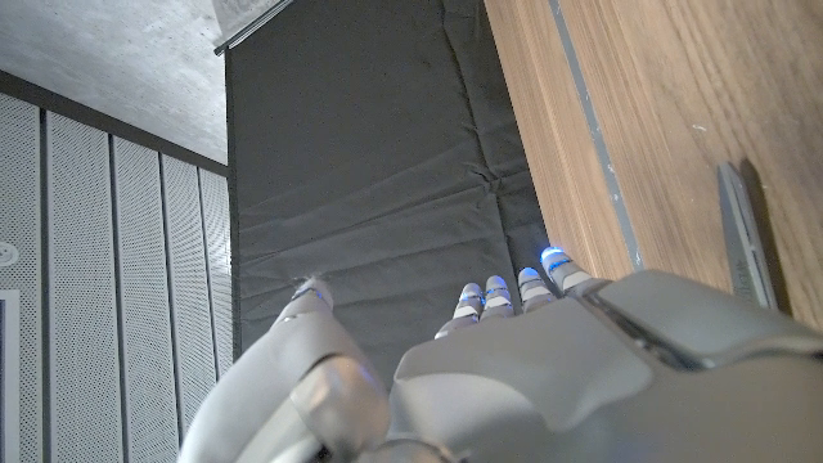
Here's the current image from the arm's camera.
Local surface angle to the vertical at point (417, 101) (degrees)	9°
